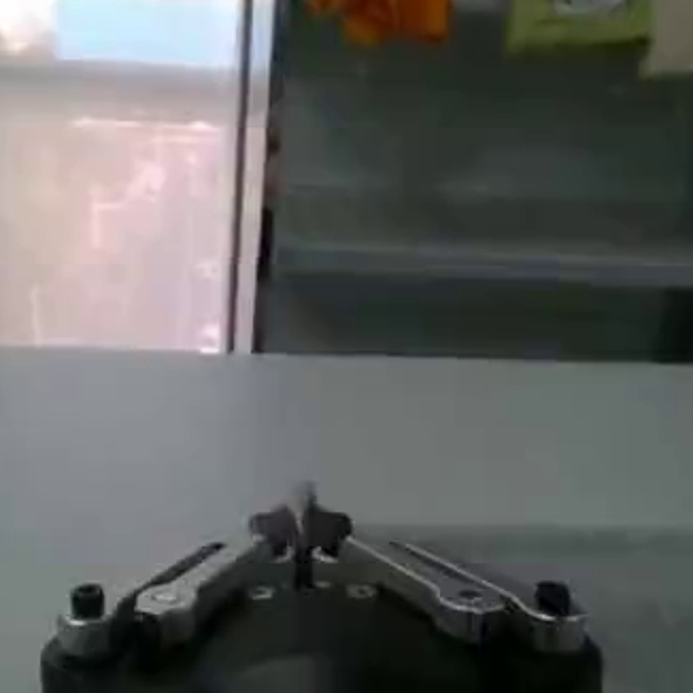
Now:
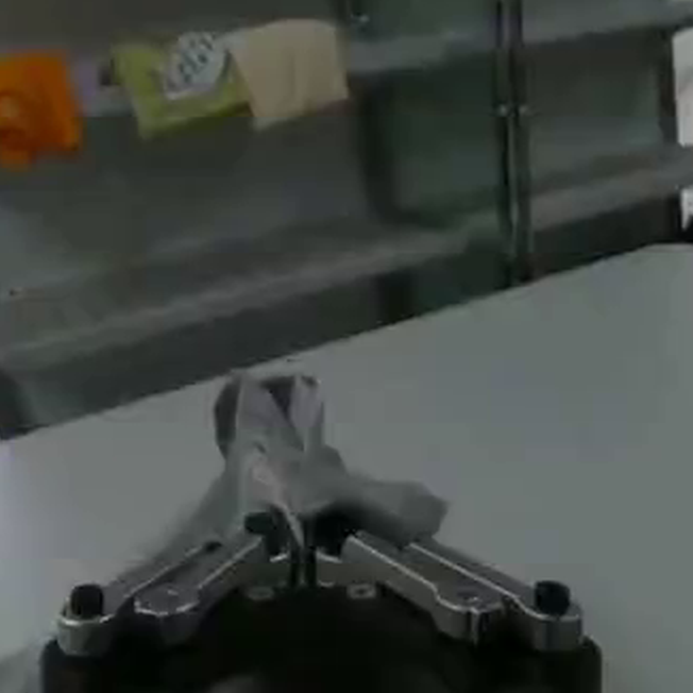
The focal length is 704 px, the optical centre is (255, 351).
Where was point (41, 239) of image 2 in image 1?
[325, 136]
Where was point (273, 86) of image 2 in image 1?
[685, 26]
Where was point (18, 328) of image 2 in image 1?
[293, 223]
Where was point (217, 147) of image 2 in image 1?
[547, 89]
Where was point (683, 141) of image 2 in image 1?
out of view
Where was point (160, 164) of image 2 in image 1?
[478, 91]
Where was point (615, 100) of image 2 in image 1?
out of view
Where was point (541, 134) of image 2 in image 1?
out of view
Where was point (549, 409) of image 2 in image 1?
out of view
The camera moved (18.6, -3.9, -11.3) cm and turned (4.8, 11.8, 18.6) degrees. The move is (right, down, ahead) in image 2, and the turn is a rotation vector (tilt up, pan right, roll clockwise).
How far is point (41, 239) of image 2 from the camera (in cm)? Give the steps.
In image 1: (325, 136)
Lens distortion: small
Without the rotation = (325, 136) rotated by (-4.8, -11.8, -18.6) degrees = (120, 209)
Disparity in x = 120 - 41 = 79 px
Pixels from centre = 120 - 255 = -135 px
Depth = (focal length · move right - pixels from centre · move ahead) / disparity = (704 · 18.6 - (-135) · (-11.3)) / 79 = (13094.4 - 1525.5) / 79 = 11568.9 / 79 = 146.4 cm
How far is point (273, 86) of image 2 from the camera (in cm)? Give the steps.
In image 1: (685, 26)
Lens distortion: small
Without the rotation = (685, 26) rotated by (-4.8, -11.8, -18.6) degrees = (398, 33)
Disparity in x = 398 - 273 = 125 px
Pixels from centre = 398 - 255 = 143 px
Depth = (focal length · move right - pixels from centre · move ahead) / disparity = (704 · 18.6 - 143 · (-11.3)) / 125 = (13094.4 - (-1615.9)) / 125 = 14710.3 / 125 = 117.7 cm
